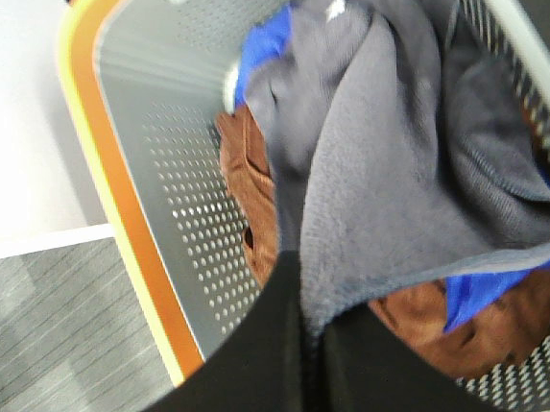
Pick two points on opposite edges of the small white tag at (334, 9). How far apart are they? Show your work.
True span ≈ 1.7 cm
Endpoints: (326, 17), (344, 0)
Span in the image = √((344 - 326)² + (17 - 0)²) = 25 px
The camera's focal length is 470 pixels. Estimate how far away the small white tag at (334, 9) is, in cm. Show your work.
Distance = focal length × true span / span in the image = 470 × 1.7 / 25 = 32.0 cm
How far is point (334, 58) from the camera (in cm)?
33.7
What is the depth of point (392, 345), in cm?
7.6
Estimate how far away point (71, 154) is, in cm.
40.7
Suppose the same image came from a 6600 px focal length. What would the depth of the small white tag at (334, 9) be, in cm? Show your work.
Distance = focal length × true span / span in the image = 6600 × 1.7 / 25 = 448.8 cm
